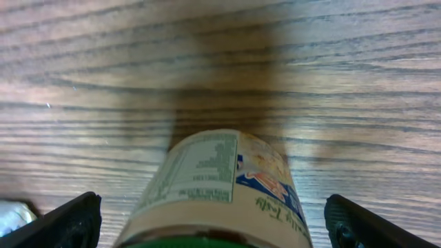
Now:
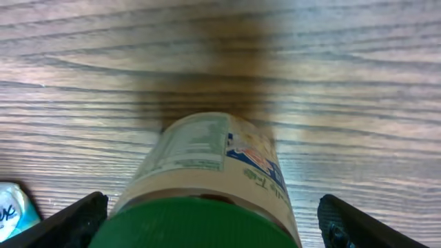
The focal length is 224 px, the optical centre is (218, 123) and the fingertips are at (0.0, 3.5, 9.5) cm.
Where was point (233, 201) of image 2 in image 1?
[244, 239]
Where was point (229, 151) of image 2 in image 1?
[239, 176]
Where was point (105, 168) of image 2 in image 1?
[111, 187]
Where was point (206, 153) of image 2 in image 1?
[213, 181]
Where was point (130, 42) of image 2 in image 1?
[133, 59]
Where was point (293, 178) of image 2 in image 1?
[308, 195]
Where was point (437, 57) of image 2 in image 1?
out of view
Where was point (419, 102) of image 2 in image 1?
out of view
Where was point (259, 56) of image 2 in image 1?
[269, 69]
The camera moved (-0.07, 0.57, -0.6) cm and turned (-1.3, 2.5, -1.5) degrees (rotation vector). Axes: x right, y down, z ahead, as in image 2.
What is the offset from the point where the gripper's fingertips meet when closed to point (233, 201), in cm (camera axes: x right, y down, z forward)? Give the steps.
In image 1: (244, 239)
Lens distortion: small
Corrected for the turn = (244, 239) rotated by (1.3, -2.5, 1.5) degrees = (231, 233)
Disparity in y = 233 − 201 = 32 px
Pixels from centre = 233 − 123 = 110 px
Depth = (focal length × move down − pixels from centre × move ahead) ÷ disparity = (224 × 0.57 − 110 × (-0.6)) ÷ 32 = (127.68 − (-66)) ÷ 32 = 193.68 ÷ 32 = 6.1 cm
Right of the camera = (x − centre x) × depth ÷ focal length = (233 − 218) × 6.1 ÷ 224 = 0.4 cm
Down from the camera = (y − centre y) × depth ÷ focal length = (201 − 123) × 6.1 ÷ 224 = 2.1 cm
Offset = (right, down, depth) − fingertips = (0.4, 2.1, 6.1) − (0.0, 3.5, 9.5) = (0.4, -1.4, -3.4) cm
Between the fingers? no
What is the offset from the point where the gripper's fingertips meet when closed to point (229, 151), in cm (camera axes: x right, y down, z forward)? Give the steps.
In image 1: (239, 176)
Lens distortion: small
Corrected for the turn = (239, 176) rotated by (1.3, -2.5, 1.5) degrees = (228, 171)
Disparity in y = 171 − 151 = 20 px
Pixels from centre = 171 − 123 = 48 px
Depth = (focal length × move down − pixels from centre × move ahead) ÷ disparity = (224 × 0.57 − 48 × (-0.6)) ÷ 20 = (127.68 − (-28.8)) ÷ 20 = 156.48 ÷ 20 = 7.8 cm
Right of the camera = (x − centre x) × depth ÷ focal length = (229 − 218) × 7.8 ÷ 224 = 0.4 cm
Down from the camera = (y − centre y) × depth ÷ focal length = (151 − 123) × 7.8 ÷ 224 = 1.0 cm
Offset = (right, down, depth) − fingertips = (0.4, 1.0, 7.8) − (0.0, 3.5, 9.5) = (0.4, -2.5, -1.7) cm
Between the fingers? no
